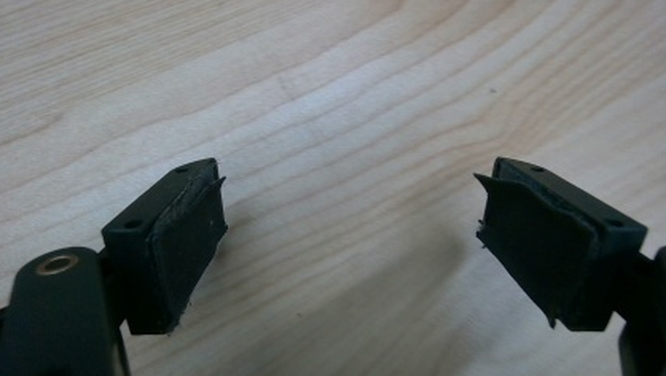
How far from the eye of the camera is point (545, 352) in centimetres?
10.1

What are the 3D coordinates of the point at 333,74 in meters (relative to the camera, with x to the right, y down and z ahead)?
(0.000, -0.041, 0.123)

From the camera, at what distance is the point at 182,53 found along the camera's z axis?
121 mm

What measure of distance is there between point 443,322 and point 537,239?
0.04m

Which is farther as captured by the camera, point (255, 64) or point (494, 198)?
point (255, 64)

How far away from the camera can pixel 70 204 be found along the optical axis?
0.10 metres

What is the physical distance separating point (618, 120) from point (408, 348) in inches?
4.48

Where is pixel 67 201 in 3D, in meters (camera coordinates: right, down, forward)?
(-0.080, 0.004, 0.103)

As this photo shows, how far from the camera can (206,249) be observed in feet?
0.27

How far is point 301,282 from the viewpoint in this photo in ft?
0.33

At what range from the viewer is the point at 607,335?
0.342ft

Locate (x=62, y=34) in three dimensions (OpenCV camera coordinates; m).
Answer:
(-0.094, -0.054, 0.119)

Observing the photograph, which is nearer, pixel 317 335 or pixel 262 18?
pixel 317 335

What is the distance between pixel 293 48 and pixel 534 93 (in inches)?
3.56

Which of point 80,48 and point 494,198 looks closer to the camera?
point 494,198

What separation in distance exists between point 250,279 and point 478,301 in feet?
0.23

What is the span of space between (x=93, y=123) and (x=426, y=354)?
12.6 cm

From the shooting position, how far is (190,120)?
0.374 feet

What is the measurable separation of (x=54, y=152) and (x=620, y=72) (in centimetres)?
20.4

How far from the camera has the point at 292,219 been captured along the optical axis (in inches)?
4.21

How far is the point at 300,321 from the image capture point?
99mm
